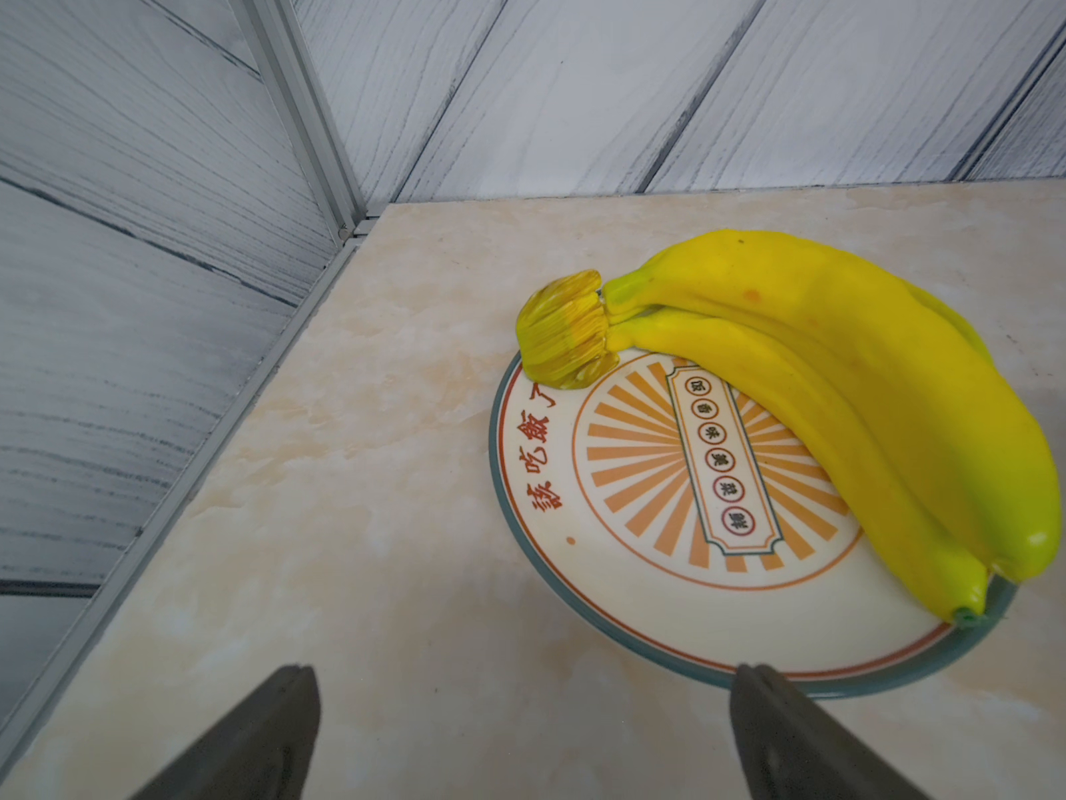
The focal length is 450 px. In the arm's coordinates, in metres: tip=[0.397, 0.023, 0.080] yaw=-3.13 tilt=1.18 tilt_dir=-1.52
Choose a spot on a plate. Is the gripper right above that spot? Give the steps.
Plate: at (678, 515)
Spot straight below the gripper: (527, 725)
Gap right in the image ≈ 0.063 m
Gap up in the image ≈ 0.065 m
Image right, in the arm's axes = (cos(yaw), sin(yaw)) = (cos(-3.13), sin(-3.13)) = (-1.000, -0.012)
Image up, in the arm's axes = (-sin(yaw), cos(yaw)) = (0.012, -1.000)
Move = gap right · image right + gap up · image up = 0.063 · (-1.000, -0.012) + 0.065 · (0.012, -1.000) = (-0.062, -0.066) m
Target = tip + move = (0.397, 0.023) + (-0.062, -0.066) = (0.335, -0.043) m
Distance to move = √((-0.062)² + (-0.066)²) = 0.091 m
Lined up (within 0.02 m)? 0.091 ≥ 0.02, so no
